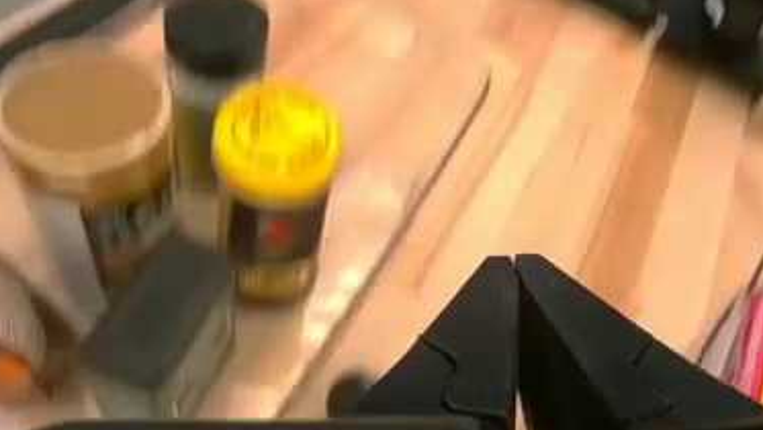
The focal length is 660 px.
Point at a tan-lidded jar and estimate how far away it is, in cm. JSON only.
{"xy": [80, 101], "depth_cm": 23.6}
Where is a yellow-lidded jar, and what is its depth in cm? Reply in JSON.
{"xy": [277, 142], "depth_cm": 24.9}
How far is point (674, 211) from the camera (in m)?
0.443
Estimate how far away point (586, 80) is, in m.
0.503
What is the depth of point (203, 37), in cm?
28.1
